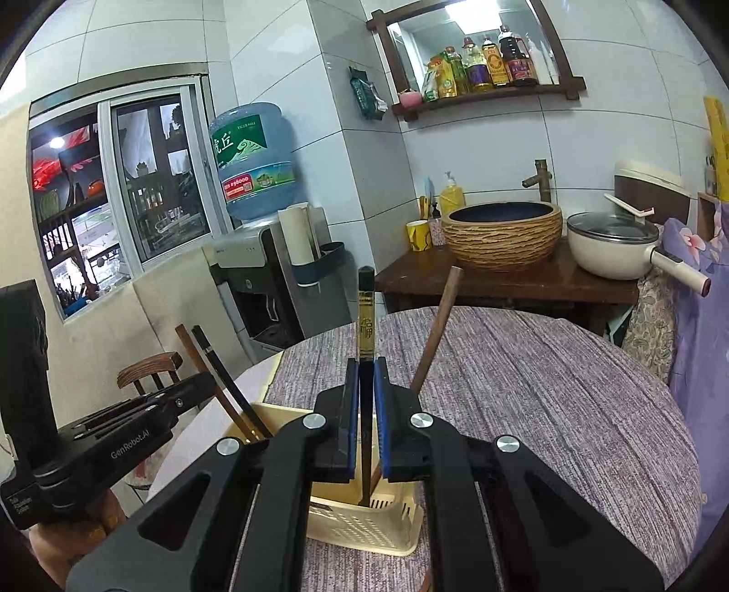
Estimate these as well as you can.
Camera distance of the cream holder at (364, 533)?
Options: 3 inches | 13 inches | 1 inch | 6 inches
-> 6 inches
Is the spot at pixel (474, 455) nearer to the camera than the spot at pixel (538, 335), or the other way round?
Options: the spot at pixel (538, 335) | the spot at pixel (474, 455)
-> the spot at pixel (474, 455)
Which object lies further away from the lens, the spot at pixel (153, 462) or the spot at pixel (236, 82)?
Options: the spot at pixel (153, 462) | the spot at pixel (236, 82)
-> the spot at pixel (236, 82)
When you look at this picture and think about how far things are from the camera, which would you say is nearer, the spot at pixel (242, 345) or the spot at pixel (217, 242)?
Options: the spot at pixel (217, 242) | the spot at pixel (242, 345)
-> the spot at pixel (217, 242)
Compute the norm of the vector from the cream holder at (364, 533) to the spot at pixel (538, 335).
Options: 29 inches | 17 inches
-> 17 inches
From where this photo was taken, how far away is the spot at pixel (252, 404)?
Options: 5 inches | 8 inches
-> 8 inches
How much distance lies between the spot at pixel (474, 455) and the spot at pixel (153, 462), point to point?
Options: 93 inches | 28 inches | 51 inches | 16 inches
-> 28 inches
